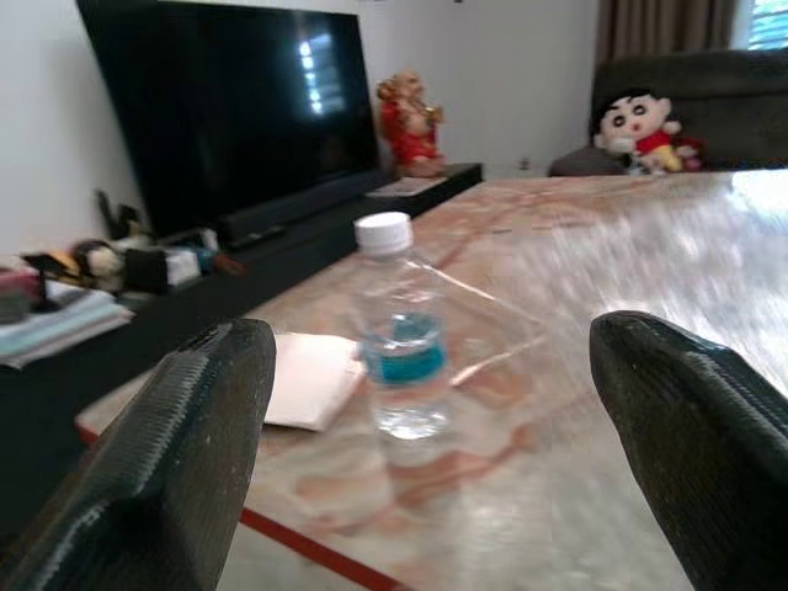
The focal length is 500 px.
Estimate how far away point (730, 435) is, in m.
0.062
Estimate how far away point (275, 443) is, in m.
0.324
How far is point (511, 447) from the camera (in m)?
0.272
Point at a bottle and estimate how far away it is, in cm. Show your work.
Location: (403, 345)
Edge pixels: (362, 330), (440, 321)
Size in pixels = √((440 - 362)² + (330 - 321)²) = 79 px
Physical size ≈ 4.6 cm
Depth = focal length · physical size / size in pixels = 500 · 4.6 / 79 = 29.1 cm
